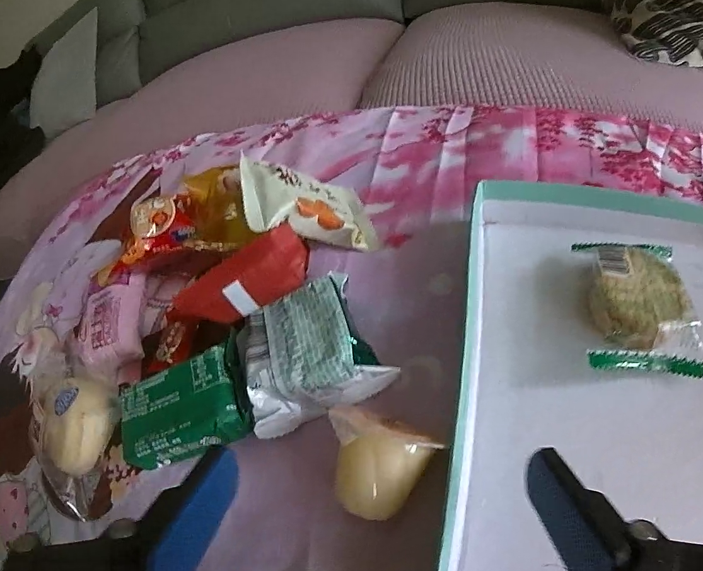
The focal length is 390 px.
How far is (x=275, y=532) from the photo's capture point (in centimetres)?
14.0

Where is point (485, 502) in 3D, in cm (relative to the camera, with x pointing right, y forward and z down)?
(5.2, 12.7, 8.3)

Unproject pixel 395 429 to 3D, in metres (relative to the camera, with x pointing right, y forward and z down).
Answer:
(0.015, 0.130, 0.051)

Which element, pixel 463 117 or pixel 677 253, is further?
pixel 463 117

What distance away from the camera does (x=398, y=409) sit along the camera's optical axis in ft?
0.534

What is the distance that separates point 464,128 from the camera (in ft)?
0.958

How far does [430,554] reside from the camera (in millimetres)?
120

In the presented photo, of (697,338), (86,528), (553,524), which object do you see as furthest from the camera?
(86,528)

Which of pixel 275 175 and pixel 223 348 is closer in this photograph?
pixel 223 348

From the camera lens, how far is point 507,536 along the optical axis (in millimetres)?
116

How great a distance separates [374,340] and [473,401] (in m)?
0.058

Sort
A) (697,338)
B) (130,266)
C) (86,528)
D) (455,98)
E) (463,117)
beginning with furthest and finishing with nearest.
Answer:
(455,98) → (463,117) → (130,266) → (86,528) → (697,338)

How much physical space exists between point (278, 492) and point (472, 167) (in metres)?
0.230

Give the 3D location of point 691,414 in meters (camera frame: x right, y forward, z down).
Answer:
(0.153, 0.118, 0.052)

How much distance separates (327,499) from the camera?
0.474 feet

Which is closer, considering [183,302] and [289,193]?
[183,302]

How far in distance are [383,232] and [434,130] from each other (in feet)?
0.414

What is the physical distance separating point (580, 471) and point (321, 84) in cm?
51.3

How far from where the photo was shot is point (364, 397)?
0.165 meters

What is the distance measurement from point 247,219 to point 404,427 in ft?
0.414

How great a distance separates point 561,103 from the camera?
308 mm

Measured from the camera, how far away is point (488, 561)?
0.111m

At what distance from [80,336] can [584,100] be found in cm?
46.9
